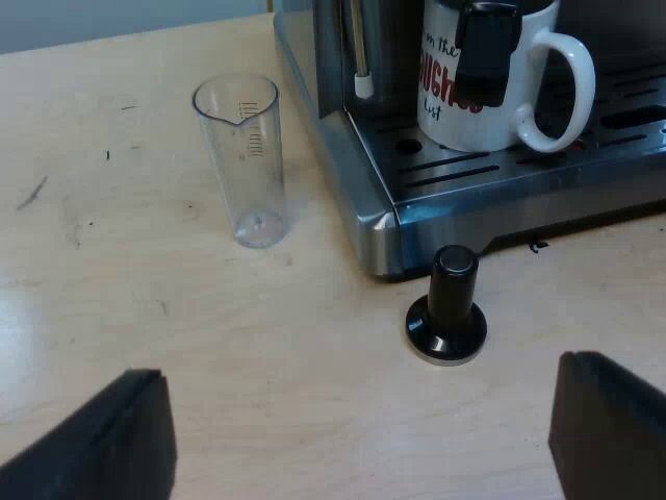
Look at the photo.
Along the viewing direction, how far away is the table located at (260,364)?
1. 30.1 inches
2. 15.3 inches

2

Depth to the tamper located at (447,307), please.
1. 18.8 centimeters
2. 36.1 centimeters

2

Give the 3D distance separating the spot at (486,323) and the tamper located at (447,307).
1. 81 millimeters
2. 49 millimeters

2

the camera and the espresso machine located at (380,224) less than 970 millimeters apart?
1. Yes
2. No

1

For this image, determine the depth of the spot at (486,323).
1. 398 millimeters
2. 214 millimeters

1

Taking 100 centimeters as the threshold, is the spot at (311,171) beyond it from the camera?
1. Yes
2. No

2

